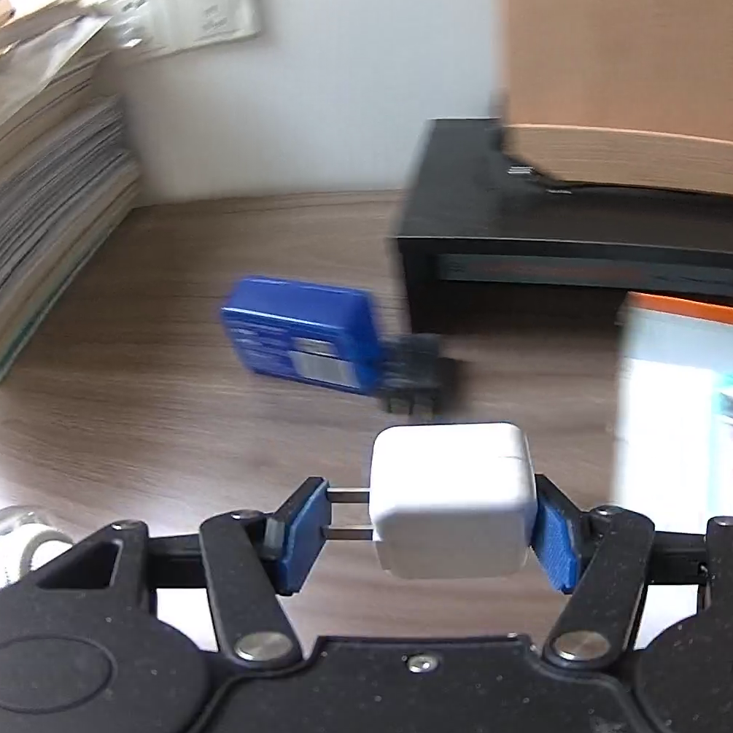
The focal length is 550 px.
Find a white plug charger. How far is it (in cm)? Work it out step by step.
Pixel: (451, 520)
Opposite edges: (369, 504), (538, 499)
Apparent size = sqrt((538 - 369)^2 + (504 - 499)^2) = 169 px
Real size ≈ 3.6 cm
Depth = focal length * real size / apparent size = 550 * 3.6 / 169 = 11.7 cm
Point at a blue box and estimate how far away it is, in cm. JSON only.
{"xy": [303, 343], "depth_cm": 29.7}
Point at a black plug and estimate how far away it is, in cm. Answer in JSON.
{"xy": [416, 384], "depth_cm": 29.5}
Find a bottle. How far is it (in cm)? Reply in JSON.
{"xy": [1, 551], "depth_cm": 12.3}
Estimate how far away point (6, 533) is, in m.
0.131
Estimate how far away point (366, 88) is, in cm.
44.6
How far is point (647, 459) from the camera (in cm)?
26.9
